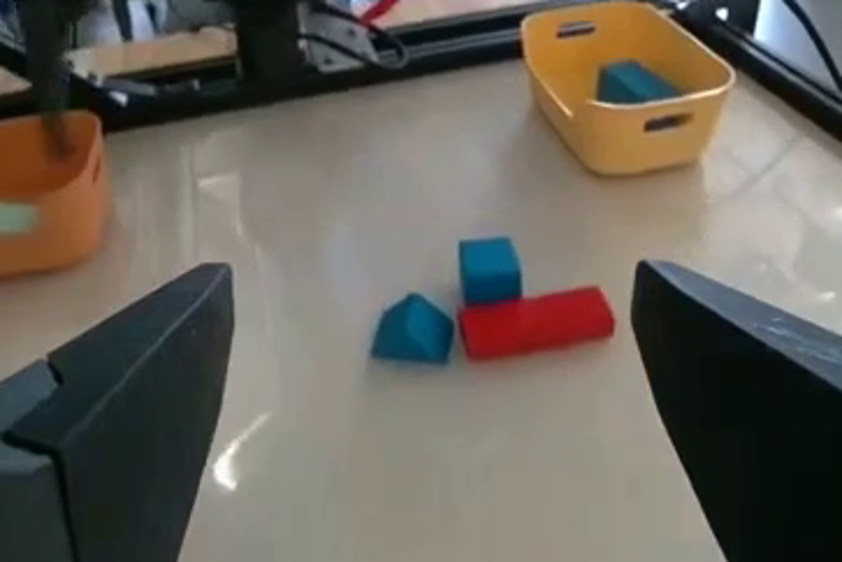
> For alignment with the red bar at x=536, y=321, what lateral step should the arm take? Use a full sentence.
The TCP must translate sideways to align with the red bar at x=536, y=321, by 6.9 cm to the right.
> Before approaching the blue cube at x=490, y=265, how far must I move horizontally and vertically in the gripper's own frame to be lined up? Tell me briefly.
Shift 4.7 cm to the right and 12.7 cm down.
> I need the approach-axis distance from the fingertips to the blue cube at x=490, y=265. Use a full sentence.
The forward offset of the blue cube at x=490, y=265 from the gripper's fingertips along the gripper's axis is 25.3 cm.
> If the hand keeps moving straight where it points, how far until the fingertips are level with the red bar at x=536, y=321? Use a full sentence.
Only counting the approach direction, the red bar at x=536, y=321 is forward of the fingertip plane by 23.4 cm.
